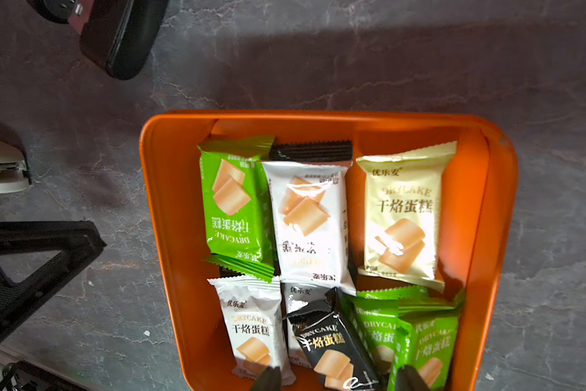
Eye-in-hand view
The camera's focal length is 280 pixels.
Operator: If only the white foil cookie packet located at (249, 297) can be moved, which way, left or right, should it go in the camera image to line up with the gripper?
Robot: right
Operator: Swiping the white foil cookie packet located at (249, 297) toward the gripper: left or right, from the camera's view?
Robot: right
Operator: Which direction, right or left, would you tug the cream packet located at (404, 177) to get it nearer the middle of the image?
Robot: left
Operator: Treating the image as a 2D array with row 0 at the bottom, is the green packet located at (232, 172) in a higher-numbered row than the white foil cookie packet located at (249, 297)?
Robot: yes
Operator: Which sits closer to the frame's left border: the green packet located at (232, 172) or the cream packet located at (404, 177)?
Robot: the green packet
